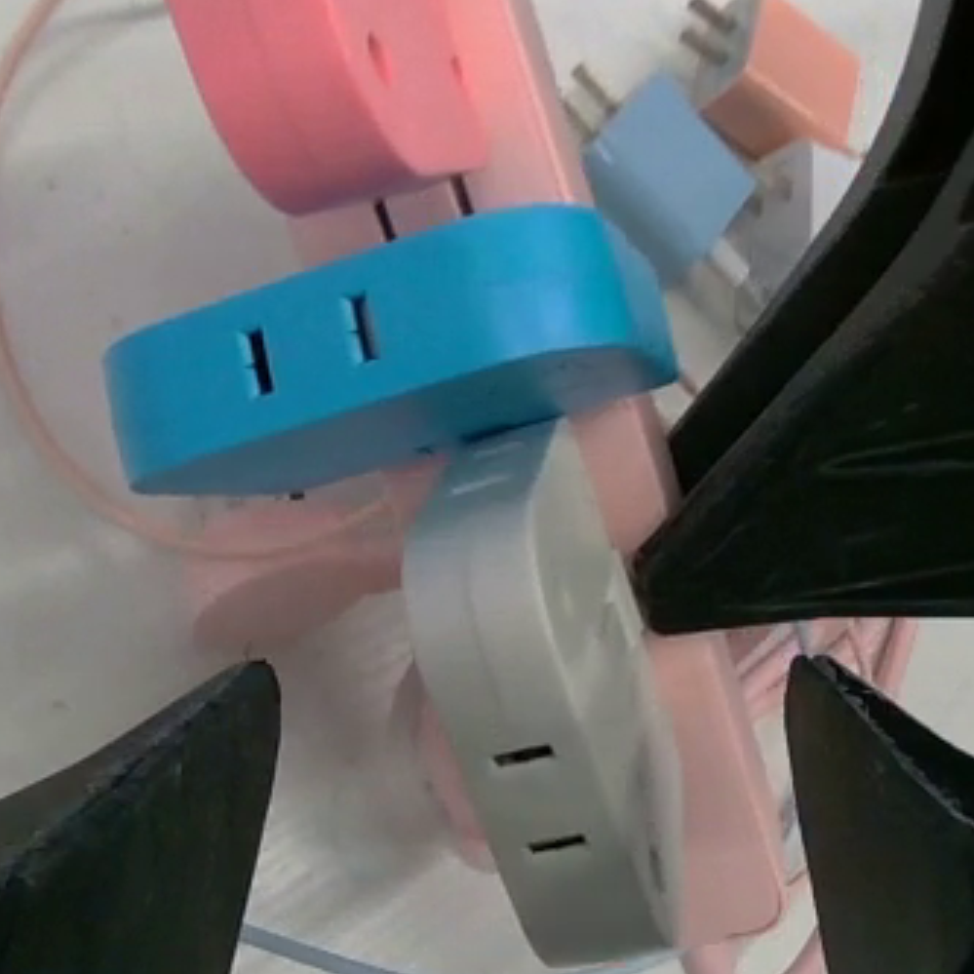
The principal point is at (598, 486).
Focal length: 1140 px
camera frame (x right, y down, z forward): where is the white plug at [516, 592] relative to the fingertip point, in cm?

(-0.1, -1.3, -2.2)

